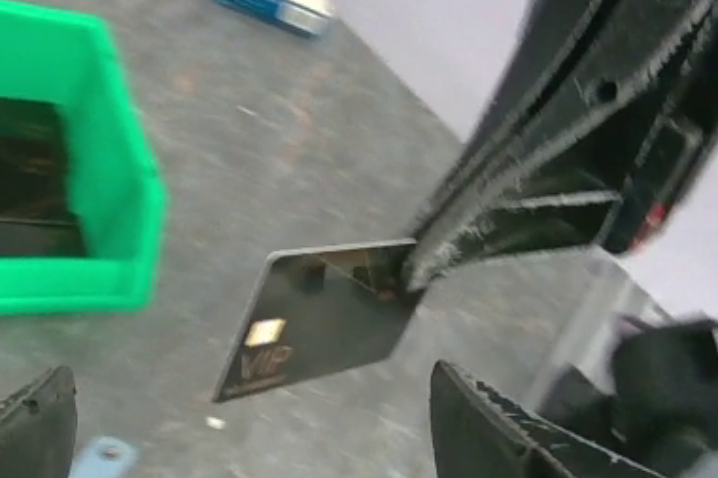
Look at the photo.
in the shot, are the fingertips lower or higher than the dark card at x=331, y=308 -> Lower.
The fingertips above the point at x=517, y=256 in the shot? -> No.
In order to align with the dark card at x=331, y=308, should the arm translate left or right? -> Right.
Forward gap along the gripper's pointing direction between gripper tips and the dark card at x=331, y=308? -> 0.061 m.
